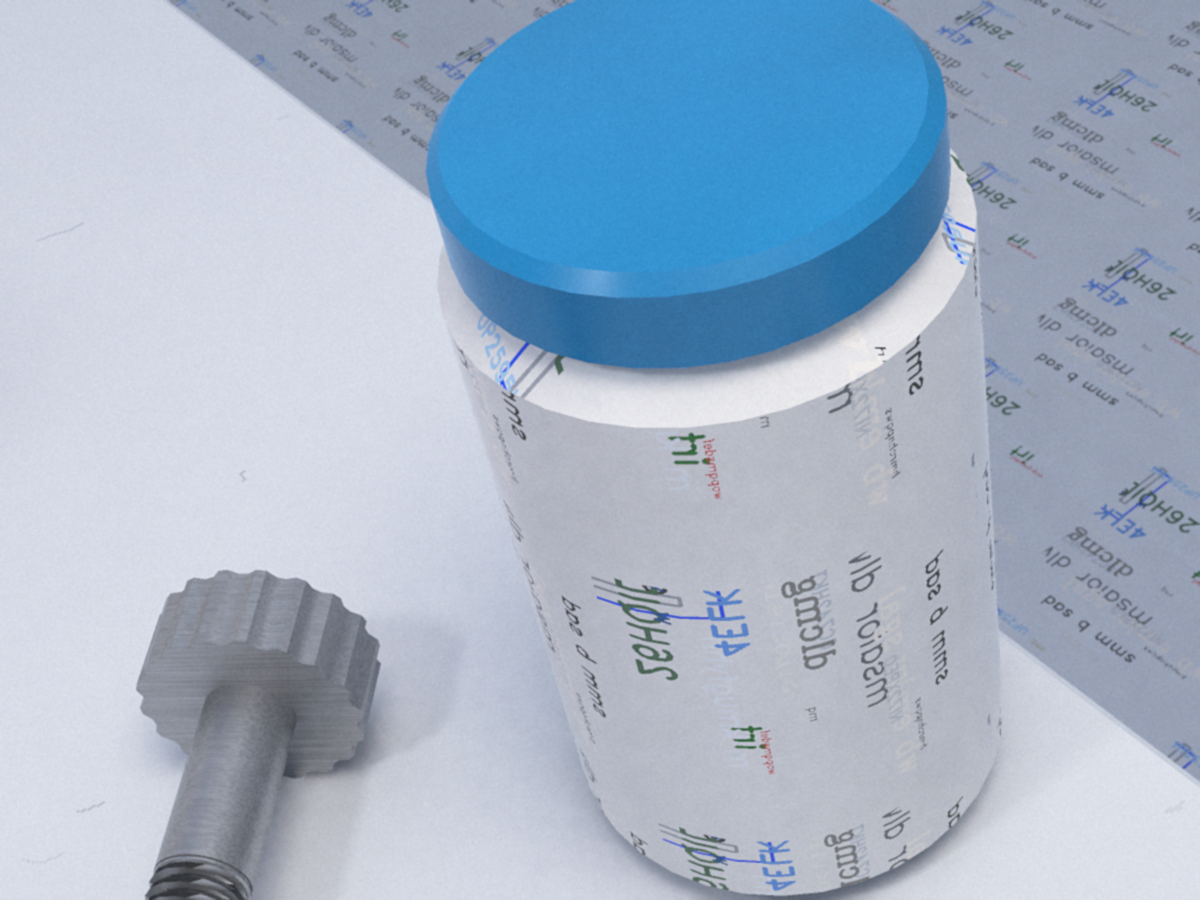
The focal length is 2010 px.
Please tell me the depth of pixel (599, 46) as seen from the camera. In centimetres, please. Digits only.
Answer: 25.7
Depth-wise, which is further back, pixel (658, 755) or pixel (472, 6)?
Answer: pixel (472, 6)
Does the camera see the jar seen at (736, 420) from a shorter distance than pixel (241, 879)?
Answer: Yes.
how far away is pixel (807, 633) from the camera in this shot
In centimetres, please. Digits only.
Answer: 26.3
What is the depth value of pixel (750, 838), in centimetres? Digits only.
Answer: 29.6
